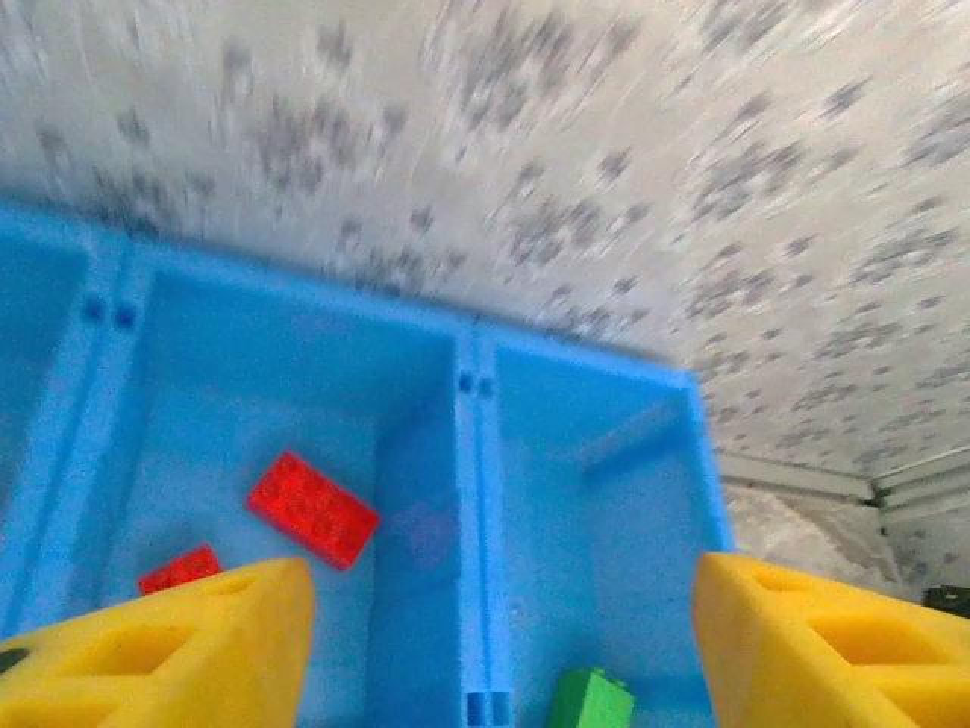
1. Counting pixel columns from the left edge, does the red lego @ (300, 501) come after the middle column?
No.
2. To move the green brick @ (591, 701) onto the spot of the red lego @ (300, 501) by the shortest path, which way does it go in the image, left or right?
Left.
